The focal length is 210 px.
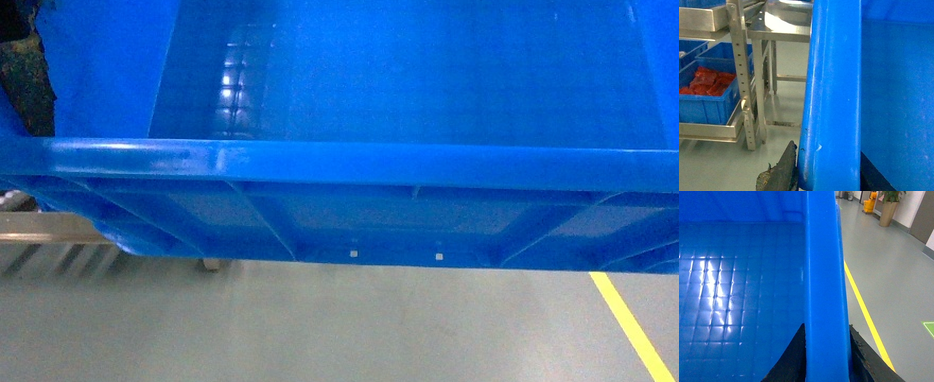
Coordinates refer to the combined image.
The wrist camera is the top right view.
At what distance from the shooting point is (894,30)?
0.281 m

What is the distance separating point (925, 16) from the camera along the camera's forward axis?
271 millimetres

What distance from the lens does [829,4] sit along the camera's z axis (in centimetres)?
9.4

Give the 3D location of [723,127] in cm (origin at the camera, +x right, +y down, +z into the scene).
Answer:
(-41.3, 16.0, 103.6)

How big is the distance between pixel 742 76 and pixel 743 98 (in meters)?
0.137

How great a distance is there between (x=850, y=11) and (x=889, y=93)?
18.7cm

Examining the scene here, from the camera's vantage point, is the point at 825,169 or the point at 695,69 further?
the point at 695,69

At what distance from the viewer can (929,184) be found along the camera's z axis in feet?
0.693

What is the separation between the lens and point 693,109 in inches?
39.82

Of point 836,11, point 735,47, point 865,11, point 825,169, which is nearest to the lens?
point 825,169

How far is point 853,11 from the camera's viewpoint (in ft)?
0.296

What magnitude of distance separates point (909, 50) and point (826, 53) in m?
0.230

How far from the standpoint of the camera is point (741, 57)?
952 millimetres

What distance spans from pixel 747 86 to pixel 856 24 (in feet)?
3.296

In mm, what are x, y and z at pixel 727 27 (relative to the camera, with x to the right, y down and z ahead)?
(-327, -282, 870)

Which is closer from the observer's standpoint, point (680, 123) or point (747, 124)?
point (680, 123)

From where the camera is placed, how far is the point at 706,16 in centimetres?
71.7

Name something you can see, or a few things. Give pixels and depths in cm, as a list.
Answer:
- blue box (698,98): 97.3 cm
- upright post (740,62): 96.5 cm
